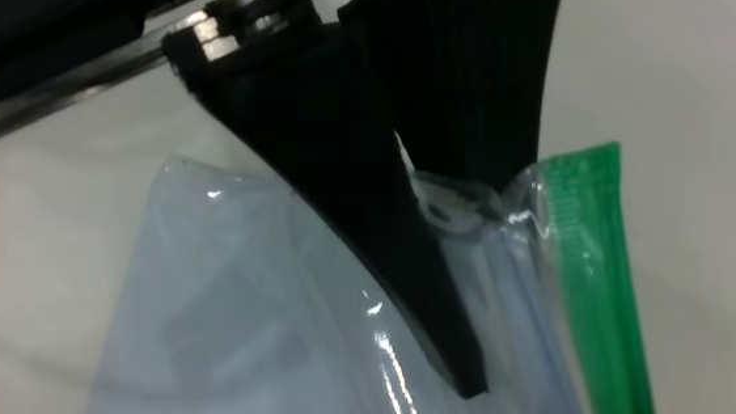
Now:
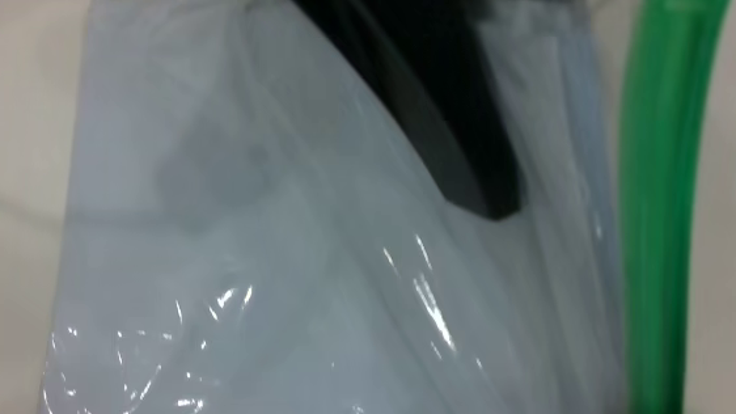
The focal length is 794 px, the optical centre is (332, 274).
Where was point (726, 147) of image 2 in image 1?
[691, 302]
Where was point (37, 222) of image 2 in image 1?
[39, 366]
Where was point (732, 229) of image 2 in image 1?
[702, 381]
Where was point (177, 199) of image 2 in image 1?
[174, 345]
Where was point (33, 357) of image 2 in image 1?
out of view
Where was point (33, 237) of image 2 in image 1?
[34, 381]
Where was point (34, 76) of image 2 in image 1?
[45, 228]
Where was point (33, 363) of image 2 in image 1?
out of view
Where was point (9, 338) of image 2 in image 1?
out of view
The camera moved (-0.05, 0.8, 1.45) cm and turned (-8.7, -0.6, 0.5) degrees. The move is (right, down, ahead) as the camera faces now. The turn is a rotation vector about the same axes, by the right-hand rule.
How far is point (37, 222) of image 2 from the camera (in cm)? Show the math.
Same point in image 1: (39, 366)
Lens distortion: small
Without the rotation = (39, 366) rotated by (8.7, 0.6, -0.5) degrees = (50, 247)
Parallax in y = 247 - 222 = 25 px
Pixels from centre = 247 - 274 = -27 px
Depth = (focal length · move down - pixels from centre · move ahead) / parallax = (794 · 0.8 - (-27) · 1.45) / 25 = (635.2 - (-39.15)) / 25 = 674.35 / 25 = 27.0 cm
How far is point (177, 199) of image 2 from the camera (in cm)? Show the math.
Same point in image 1: (174, 345)
Lens distortion: small
Without the rotation = (174, 345) rotated by (8.7, 0.6, -0.5) degrees = (183, 225)
Parallax in y = 225 - 199 = 26 px
Pixels from centre = 225 - 274 = -49 px
Depth = (focal length · move down - pixels from centre · move ahead) / parallax = (794 · 0.8 - (-49) · 1.45) / 26 = (635.2 - (-71.05)) / 26 = 706.25 / 26 = 27.2 cm
